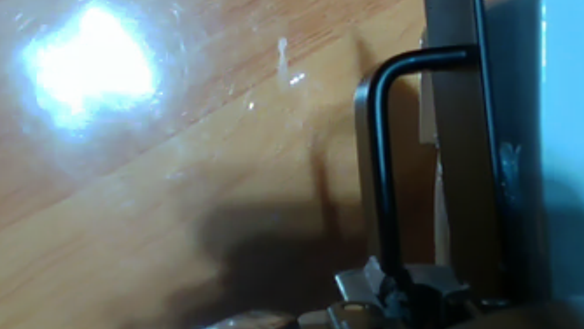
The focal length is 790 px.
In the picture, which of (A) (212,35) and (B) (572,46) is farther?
(A) (212,35)

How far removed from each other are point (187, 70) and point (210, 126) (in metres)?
0.028

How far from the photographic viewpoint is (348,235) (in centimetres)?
37.9

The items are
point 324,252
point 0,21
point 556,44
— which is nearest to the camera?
point 556,44

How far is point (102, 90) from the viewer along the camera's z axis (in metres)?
0.357

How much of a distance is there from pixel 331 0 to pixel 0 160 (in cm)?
16.9

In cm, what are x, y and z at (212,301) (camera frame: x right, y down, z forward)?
(-3.7, 6.3, 37.0)

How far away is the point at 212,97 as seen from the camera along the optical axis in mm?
365

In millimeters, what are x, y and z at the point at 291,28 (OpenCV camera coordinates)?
(0, -64, 370)

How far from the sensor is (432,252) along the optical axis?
38.2cm

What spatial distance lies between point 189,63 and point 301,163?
0.070 m

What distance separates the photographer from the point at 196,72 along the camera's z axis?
1.193 ft

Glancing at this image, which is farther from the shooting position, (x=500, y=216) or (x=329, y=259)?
(x=329, y=259)

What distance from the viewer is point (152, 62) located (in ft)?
1.181

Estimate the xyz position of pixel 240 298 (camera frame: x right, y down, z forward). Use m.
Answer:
(-0.024, 0.062, 0.372)

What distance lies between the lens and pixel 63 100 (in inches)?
13.94

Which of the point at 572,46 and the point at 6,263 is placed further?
the point at 6,263

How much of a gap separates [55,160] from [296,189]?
11.2 centimetres

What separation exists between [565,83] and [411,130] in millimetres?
219

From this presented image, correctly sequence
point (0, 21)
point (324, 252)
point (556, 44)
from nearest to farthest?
point (556, 44), point (0, 21), point (324, 252)

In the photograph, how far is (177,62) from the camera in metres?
0.362

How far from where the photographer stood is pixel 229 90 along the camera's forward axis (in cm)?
36.7

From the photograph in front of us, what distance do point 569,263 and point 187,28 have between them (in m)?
0.241
